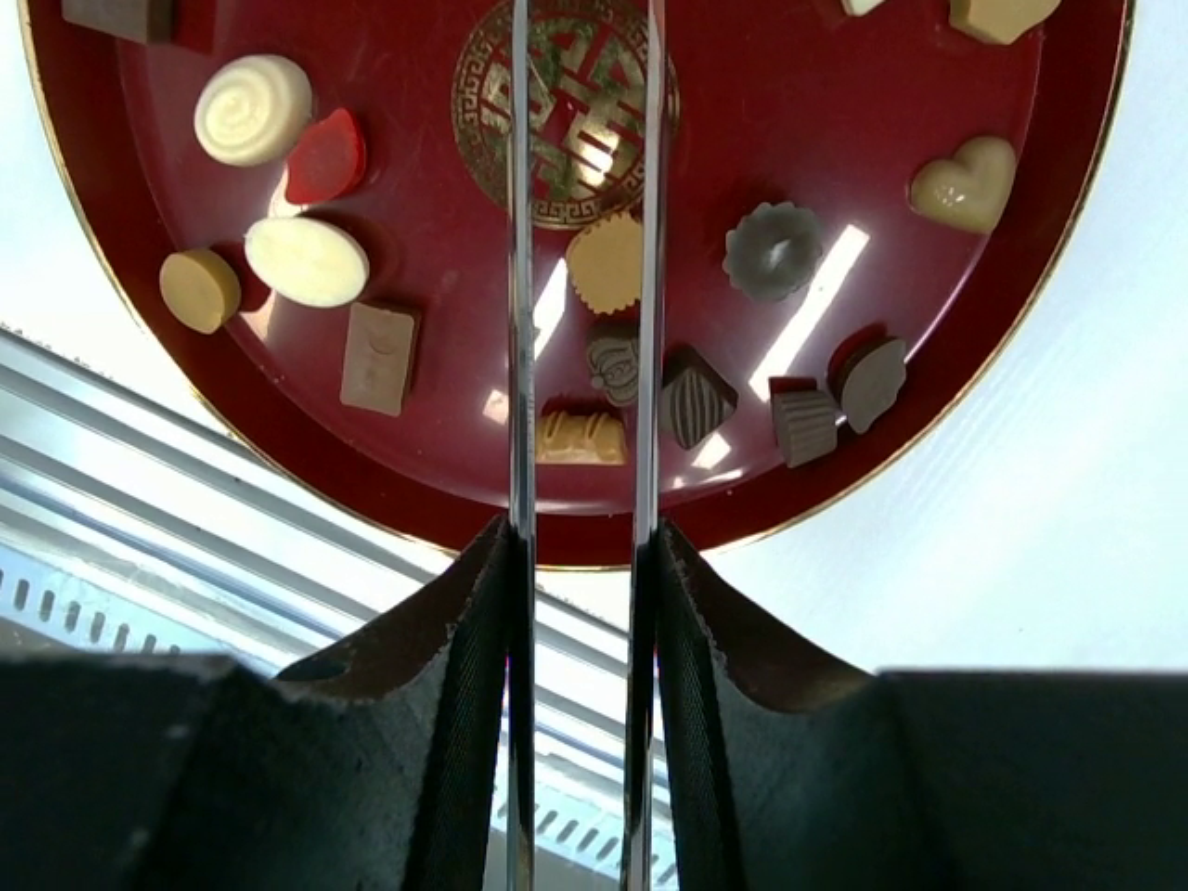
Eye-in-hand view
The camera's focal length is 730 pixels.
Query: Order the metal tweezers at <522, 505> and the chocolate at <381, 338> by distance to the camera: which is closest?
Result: the metal tweezers
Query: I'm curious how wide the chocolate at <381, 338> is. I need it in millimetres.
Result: 22 millimetres
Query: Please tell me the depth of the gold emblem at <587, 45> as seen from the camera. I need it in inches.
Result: 8.4 inches
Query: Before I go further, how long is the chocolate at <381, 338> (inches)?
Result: 1.4 inches
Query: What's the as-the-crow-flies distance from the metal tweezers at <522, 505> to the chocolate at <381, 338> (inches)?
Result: 4.8 inches
